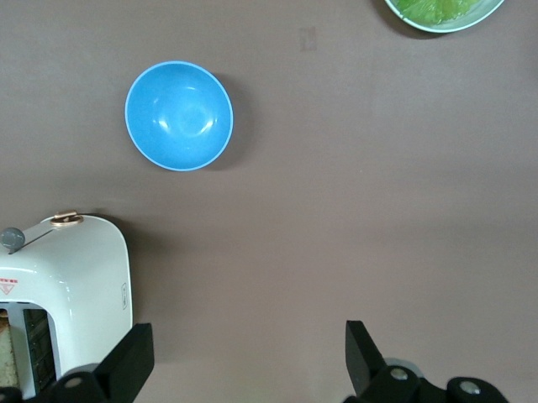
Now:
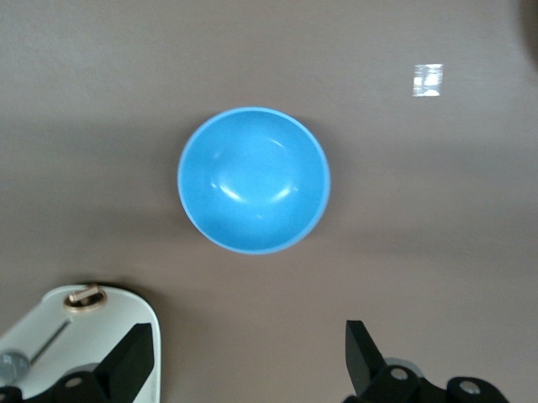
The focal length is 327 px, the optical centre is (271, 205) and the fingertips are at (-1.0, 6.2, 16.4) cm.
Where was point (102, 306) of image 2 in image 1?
[79, 223]
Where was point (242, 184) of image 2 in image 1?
[177, 122]
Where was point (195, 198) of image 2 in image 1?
[143, 136]
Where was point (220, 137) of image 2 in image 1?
[153, 86]
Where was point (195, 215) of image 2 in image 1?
[143, 147]
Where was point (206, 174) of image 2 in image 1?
[149, 117]
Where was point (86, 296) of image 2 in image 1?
[66, 216]
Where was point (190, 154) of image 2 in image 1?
[133, 99]
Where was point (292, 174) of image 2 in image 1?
[210, 111]
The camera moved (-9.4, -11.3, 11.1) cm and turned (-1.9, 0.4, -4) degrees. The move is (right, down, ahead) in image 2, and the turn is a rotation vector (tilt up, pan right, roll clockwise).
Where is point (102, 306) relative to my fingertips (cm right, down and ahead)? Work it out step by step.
In image 1: (79, 223)
Lens distortion: small
With the camera's turn undone = (79, 223) rotated by (1.9, -0.4, 4) degrees = (76, 199)
Shift in y = 199 − 306 = -107 px
Pixels from centre = 199 − 205 = -6 px
Depth = (focal length × move down − pixels from centre × move ahead) ÷ shift = (327 × (-11.3) − (-6) × 11.1) ÷ (-107) = (-3695.1 − (-66.6)) ÷ (-107) = -3628.5 ÷ (-107) = 33.9 cm
Right of the camera ≈ -17.8 cm
Down from the camera ≈ 10.7 cm
From the fingertips = (right, down, depth) − fingertips = (-17.8, 10.7, 33.9) − (-1.0, 6.2, 16.4) = (-16.8, 4.5, 17.5) cm
Would the fingertips close on that exact spot? no
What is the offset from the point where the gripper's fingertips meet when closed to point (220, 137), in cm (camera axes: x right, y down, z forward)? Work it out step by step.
In image 1: (153, 86)
Lens distortion: small
With the camera's turn undone = (153, 86) rotated by (1.9, -0.4, 4) degrees = (158, 65)
Shift in y = 65 − 137 = -72 px
Pixels from centre = 65 − 205 = -140 px
Depth = (focal length × move down − pixels from centre × move ahead) ÷ shift = (327 × (-11.3) − (-140) × 11.1) ÷ (-72) = (-3695.1 − (-1554)) ÷ (-72) = -2141.1 ÷ (-72) = 29.7 cm
Right of the camera = (x − centre x) × depth ÷ focal length = (220 − 271) × 29.7 ÷ 327 = -4.6 cm
Down from the camera = (y − centre y) × depth ÷ focal length = (137 − 205) × 29.7 ÷ 327 = -6.2 cm
From the fingertips = (right, down, depth) − fingertips = (-4.6, -6.2, 29.7) − (-1.0, 6.2, 16.4) = (-3.6, -12.4, 13.3) cm
Would the fingertips close on that exact spot? no
